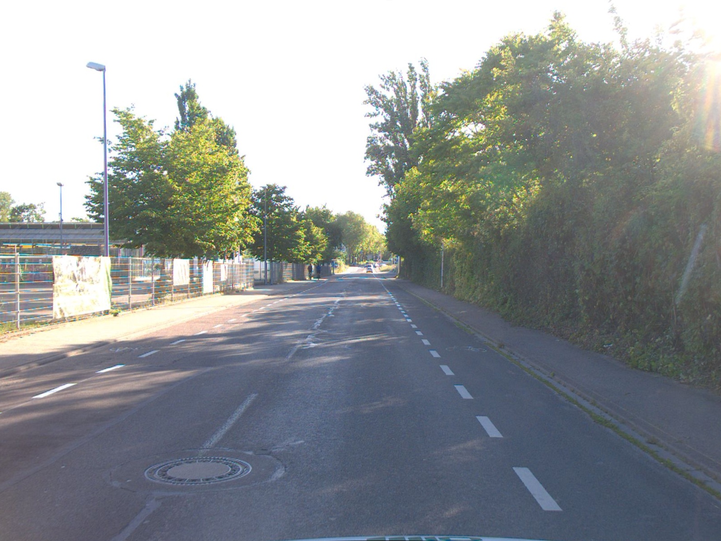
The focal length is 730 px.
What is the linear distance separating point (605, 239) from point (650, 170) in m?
1.51

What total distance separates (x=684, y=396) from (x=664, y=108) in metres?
7.73

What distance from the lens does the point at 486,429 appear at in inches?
266

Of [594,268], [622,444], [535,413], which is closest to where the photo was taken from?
[622,444]

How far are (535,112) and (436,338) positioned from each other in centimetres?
496

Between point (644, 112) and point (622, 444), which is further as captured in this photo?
point (644, 112)

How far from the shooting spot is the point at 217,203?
2999 cm

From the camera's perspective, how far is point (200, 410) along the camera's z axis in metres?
7.49

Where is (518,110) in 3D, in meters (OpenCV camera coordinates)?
(3.37, -3.26, 15.41)

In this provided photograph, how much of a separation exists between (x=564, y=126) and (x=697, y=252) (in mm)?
5865

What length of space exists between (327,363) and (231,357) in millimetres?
1746

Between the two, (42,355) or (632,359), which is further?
(42,355)

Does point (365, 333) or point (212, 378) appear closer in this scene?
point (212, 378)

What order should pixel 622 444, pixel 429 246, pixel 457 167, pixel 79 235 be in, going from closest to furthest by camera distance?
pixel 622 444, pixel 457 167, pixel 429 246, pixel 79 235

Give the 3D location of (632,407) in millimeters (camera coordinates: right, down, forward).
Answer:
(2946, 1414, 7784)

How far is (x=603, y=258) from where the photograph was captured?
14.1 m

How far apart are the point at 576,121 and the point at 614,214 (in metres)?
2.58

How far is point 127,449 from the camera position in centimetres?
597

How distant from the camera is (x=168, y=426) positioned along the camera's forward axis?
6756 mm

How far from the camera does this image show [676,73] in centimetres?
878

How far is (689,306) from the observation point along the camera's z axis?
31.9 feet

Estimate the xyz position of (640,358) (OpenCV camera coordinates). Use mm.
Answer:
(4181, 1255, 10734)

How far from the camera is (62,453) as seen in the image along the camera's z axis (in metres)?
5.88
